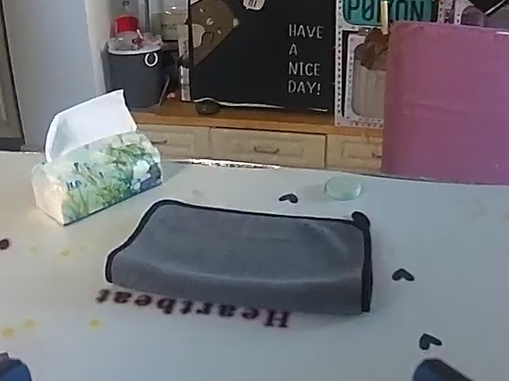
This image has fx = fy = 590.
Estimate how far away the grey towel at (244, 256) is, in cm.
69.2
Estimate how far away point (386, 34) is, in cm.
206.2
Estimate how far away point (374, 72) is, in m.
2.153
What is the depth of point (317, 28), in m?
2.183
